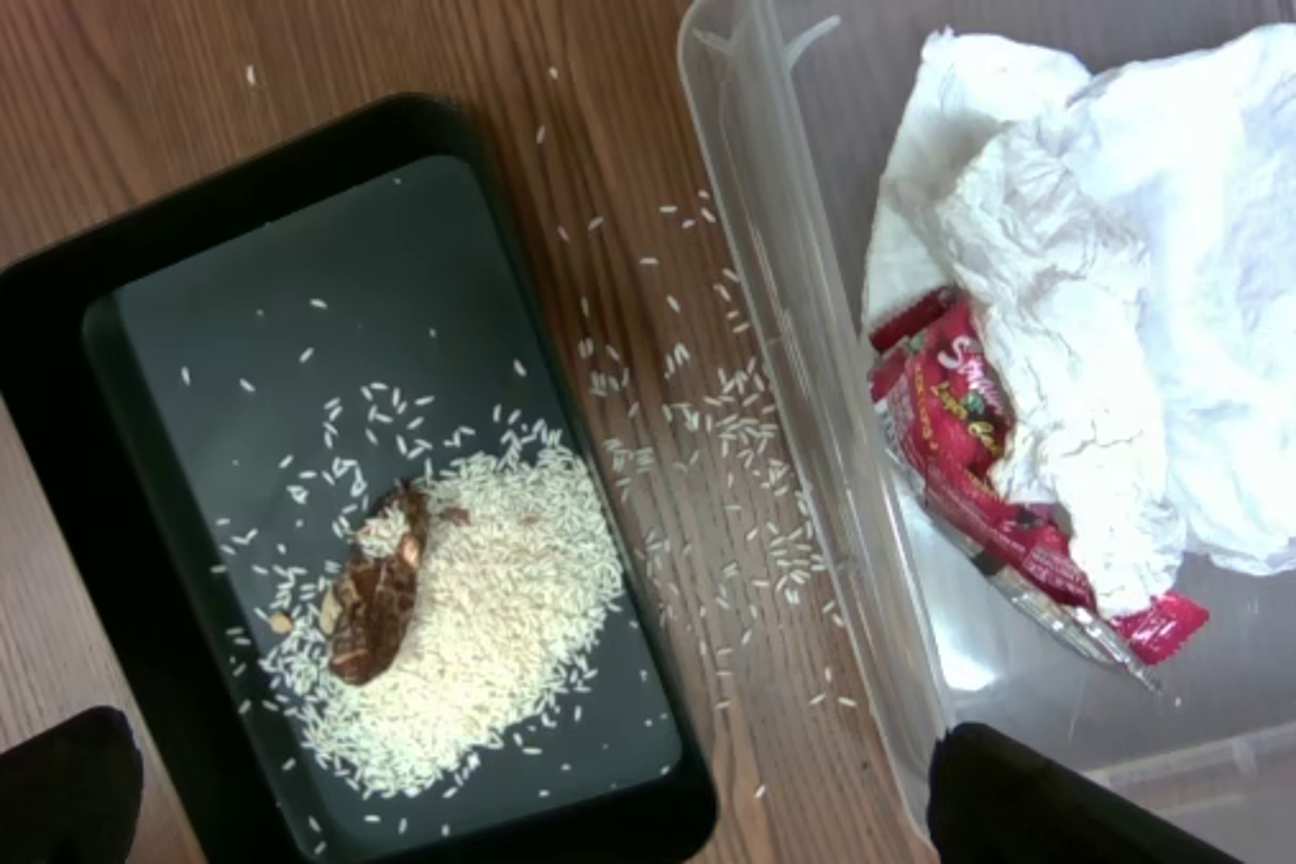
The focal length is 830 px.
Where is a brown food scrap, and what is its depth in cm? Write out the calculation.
Pixel: (374, 591)
Opposite edges: (346, 573), (414, 596)
Apparent size = sqrt((414 - 346)^2 + (596 - 573)^2) = 72 px
Real size ≈ 2.6 cm
Distance = focal length * real size / apparent size = 830 * 2.6 / 72 = 30.0 cm
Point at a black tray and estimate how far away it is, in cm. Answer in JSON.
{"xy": [359, 221], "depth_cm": 29.6}
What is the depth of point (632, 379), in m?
0.298
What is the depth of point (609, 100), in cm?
28.4
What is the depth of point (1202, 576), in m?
0.284
